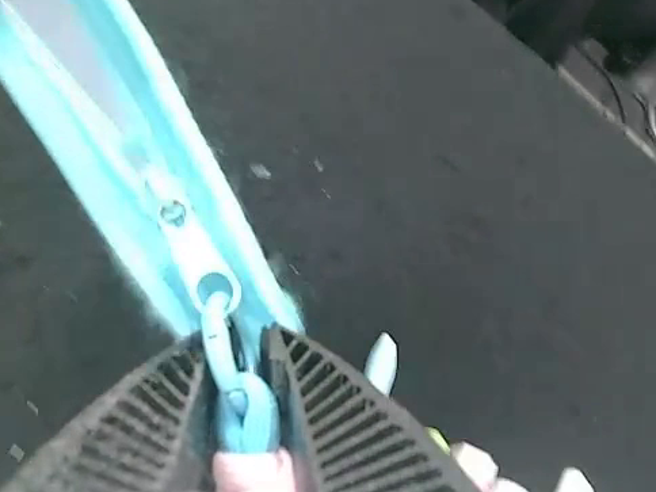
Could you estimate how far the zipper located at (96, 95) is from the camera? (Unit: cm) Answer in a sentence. The zipper located at (96, 95) is at a depth of 13.8 centimeters.
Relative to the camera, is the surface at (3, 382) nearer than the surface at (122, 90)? no
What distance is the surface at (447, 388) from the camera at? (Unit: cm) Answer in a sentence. In this image, the depth of the surface at (447, 388) is roughly 32.8 centimeters.
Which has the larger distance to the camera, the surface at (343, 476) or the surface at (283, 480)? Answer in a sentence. Between the surface at (343, 476) and the surface at (283, 480), the one lying at greater depth is the surface at (283, 480).
